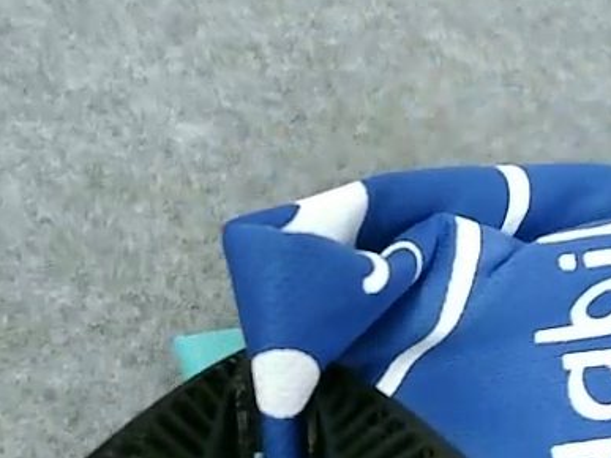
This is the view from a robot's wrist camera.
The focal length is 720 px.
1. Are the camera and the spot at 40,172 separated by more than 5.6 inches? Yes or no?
Yes.
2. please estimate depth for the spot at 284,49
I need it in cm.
Approximately 29.2 centimeters.
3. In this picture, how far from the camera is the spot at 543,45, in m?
Approximately 0.350 meters.
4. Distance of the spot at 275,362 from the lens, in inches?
Approximately 4.7 inches.
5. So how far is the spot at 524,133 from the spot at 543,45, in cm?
Approximately 5.8 centimeters.
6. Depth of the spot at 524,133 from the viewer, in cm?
Approximately 32.0 centimeters.
